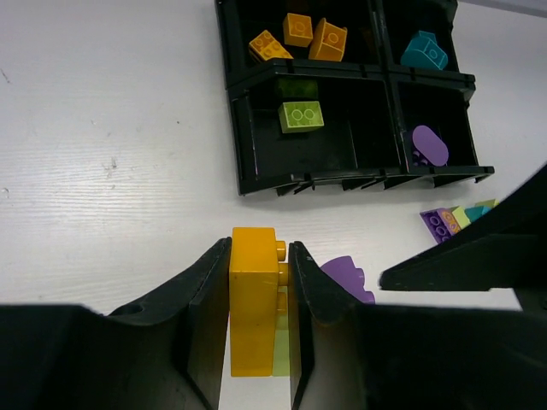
Operator: Work out how far the black tray near (239, 128) is from the camera's viewpoint. Give it in centimetres. No need to be exact.
Robot: 36 cm
Operator: How far is the spot at pixel (439, 250) from where the picture was taken? Give it in centimetres. No need to be exact.
Robot: 17 cm
Operator: Could you estimate how much farther the spot at pixel (116, 107) is from the camera than the yellow-green brick near (281, 351)? Give it in centimetres. No need to be exact.
Robot: 21 cm
Operator: does the orange brick near (255, 299) sit closer to the lens than the spot at pixel (343, 182) does
Robot: Yep
Operator: How far is the black tray near (239, 128) from the spot at pixel (265, 164)? Give it in centimetres. No need to be exact.
Robot: 6 cm
Operator: how far apart the yellow-green brick near (281, 351) and the orange brick near (255, 299)
Give it in centimetres. No need to be exact.
Robot: 3 cm
